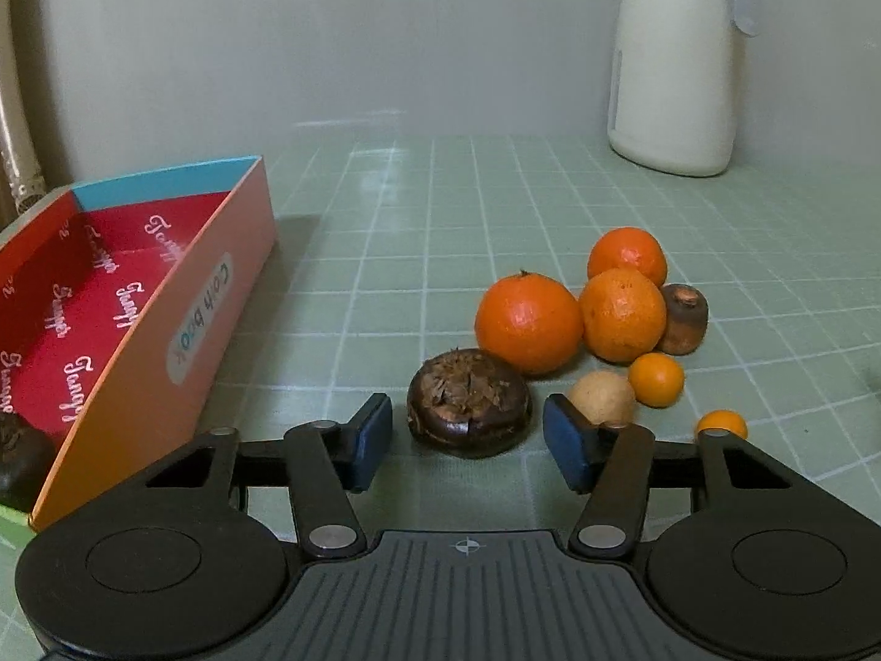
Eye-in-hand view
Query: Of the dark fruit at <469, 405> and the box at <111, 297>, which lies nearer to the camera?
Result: The dark fruit
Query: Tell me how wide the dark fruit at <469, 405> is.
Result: About 0.041 meters
